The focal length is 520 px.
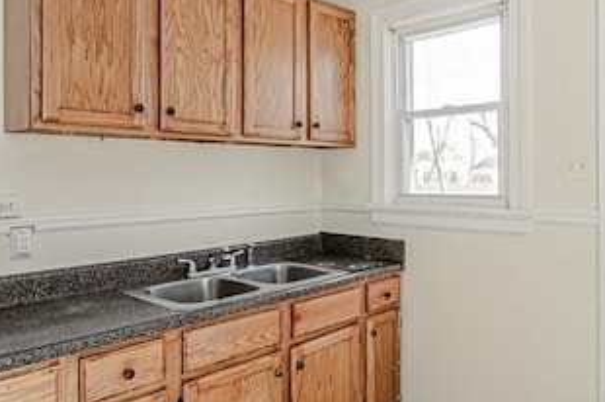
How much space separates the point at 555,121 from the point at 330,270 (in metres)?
1.30

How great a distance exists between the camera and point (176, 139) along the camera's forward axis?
7.77ft

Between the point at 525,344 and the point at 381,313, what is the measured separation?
761 millimetres

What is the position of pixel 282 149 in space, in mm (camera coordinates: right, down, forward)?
(-91, -309, 3091)

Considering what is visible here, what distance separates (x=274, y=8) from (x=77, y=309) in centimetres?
158

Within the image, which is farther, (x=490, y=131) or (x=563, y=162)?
(x=490, y=131)

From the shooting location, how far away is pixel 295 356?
232cm

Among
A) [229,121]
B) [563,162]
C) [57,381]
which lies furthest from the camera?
[229,121]

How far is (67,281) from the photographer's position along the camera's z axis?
231 centimetres

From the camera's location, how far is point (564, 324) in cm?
208

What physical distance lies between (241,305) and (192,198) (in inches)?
32.3

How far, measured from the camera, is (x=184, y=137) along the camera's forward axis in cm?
235

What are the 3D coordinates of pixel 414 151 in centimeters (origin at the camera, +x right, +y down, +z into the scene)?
(65, -29, 285)

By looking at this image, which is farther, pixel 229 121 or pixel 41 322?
pixel 229 121

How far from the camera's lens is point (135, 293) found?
7.60 ft

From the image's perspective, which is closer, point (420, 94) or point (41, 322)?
point (41, 322)

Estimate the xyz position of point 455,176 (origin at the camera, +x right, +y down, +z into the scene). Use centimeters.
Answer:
(82, -13, 263)

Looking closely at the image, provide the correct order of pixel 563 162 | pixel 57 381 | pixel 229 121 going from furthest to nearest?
1. pixel 229 121
2. pixel 563 162
3. pixel 57 381

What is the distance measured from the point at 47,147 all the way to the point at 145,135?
0.40 meters

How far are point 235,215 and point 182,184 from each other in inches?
13.4

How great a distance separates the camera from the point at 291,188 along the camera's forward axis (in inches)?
124

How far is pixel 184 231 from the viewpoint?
2.71 meters

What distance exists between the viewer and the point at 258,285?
96.5 inches
